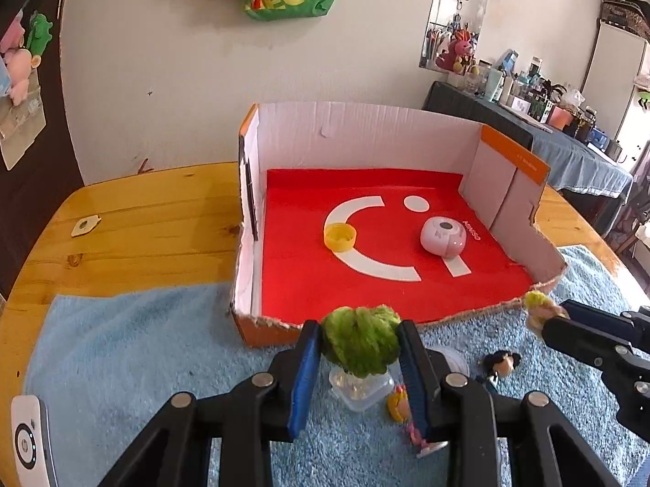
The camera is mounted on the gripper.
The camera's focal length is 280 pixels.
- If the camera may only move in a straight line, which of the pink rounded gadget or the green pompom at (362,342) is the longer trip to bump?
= the pink rounded gadget
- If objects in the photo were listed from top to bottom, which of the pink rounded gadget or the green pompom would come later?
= the green pompom
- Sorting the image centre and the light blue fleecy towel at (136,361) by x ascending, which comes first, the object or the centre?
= the object
